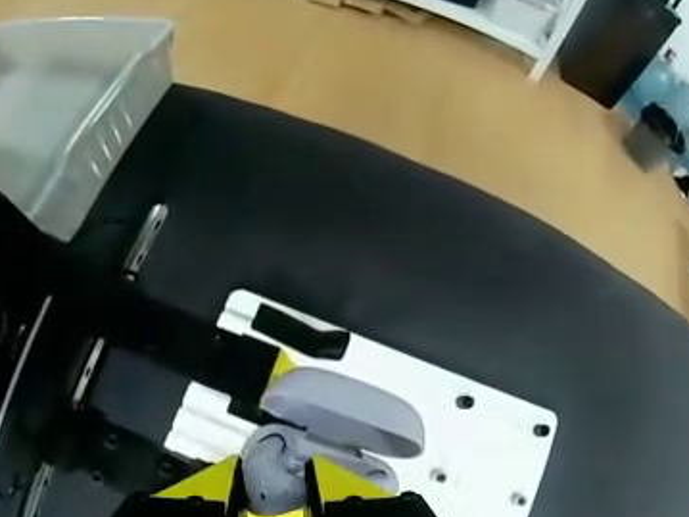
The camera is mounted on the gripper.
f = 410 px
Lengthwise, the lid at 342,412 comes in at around 47 millimeters.
